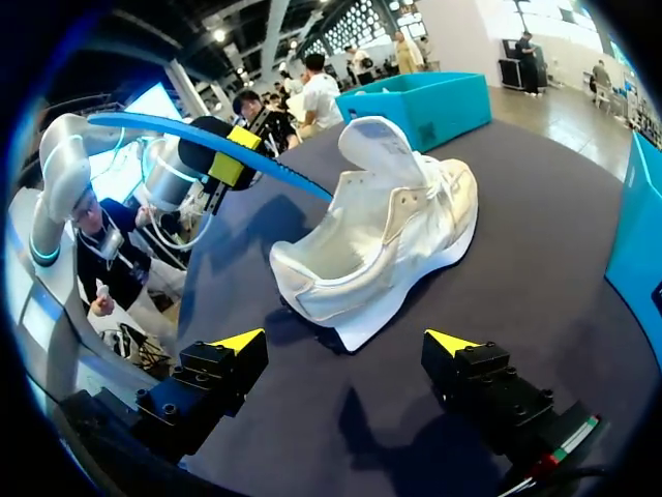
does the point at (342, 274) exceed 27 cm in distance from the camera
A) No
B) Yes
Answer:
A
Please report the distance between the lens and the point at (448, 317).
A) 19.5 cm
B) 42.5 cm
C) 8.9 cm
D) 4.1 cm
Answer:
A
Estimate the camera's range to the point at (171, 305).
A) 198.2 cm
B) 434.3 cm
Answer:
A
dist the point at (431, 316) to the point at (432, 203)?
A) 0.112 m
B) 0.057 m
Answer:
A
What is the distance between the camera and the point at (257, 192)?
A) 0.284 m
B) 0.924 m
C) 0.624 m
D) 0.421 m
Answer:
C
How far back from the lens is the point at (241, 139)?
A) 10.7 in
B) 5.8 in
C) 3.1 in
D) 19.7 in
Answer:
B
